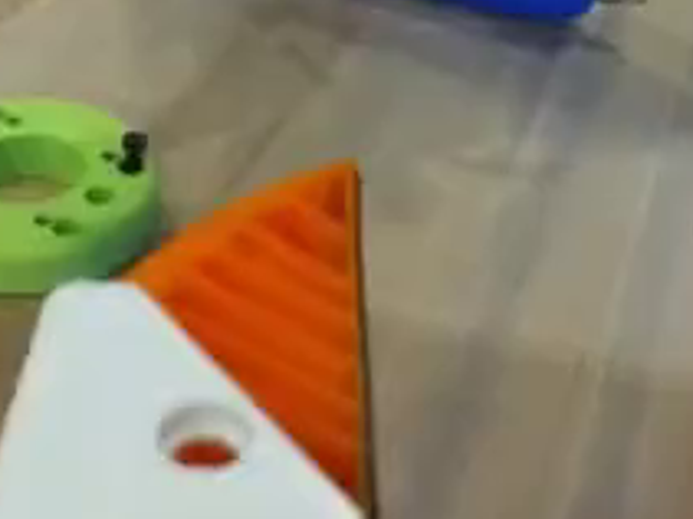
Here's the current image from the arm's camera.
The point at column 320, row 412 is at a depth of twelve centimetres.
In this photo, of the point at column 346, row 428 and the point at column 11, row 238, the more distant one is the point at column 11, row 238.
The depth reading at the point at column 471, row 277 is forty-two centimetres.
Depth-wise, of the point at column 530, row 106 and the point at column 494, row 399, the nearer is the point at column 494, row 399.
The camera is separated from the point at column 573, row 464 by thirty-six centimetres.
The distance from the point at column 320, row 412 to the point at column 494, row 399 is twenty-six centimetres.
